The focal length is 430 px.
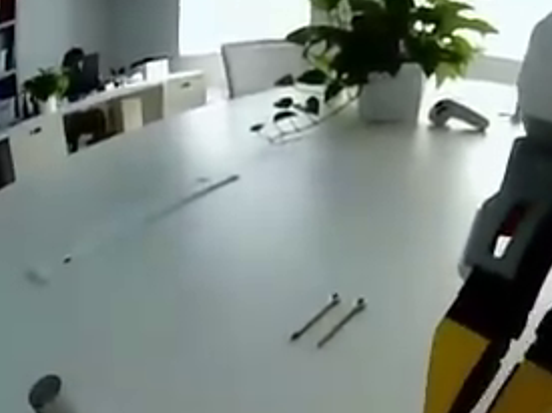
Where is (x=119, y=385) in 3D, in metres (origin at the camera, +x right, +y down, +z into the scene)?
(-0.107, 0.102, 0.242)

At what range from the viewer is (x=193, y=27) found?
3.912 m

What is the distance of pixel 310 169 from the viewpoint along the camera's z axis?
1.900 ft

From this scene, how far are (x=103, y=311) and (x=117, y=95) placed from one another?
3.076 metres

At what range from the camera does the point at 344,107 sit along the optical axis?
3.336 ft

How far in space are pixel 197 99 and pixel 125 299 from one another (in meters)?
3.068

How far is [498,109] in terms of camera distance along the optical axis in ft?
3.388

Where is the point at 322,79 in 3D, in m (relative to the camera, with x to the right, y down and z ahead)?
(0.071, -0.235, 0.762)

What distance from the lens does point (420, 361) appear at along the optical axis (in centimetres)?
22.5

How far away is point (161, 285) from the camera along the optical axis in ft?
1.129

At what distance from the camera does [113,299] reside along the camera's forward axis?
1.100 feet

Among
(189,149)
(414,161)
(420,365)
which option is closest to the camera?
(420,365)

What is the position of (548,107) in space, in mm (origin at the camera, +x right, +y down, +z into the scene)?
(88, -39, 121)

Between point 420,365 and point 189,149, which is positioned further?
point 189,149

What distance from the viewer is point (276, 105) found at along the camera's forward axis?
29.67 inches

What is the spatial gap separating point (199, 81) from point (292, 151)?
2.749 metres

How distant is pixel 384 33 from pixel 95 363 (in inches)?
28.50

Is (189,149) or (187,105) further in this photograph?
(187,105)

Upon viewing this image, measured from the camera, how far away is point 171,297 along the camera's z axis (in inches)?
12.79

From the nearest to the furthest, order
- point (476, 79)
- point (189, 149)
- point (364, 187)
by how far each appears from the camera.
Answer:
point (364, 187) < point (189, 149) < point (476, 79)

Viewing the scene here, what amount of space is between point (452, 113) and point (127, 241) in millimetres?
660

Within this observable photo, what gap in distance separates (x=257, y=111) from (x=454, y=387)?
39.01 inches

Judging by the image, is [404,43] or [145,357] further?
[404,43]
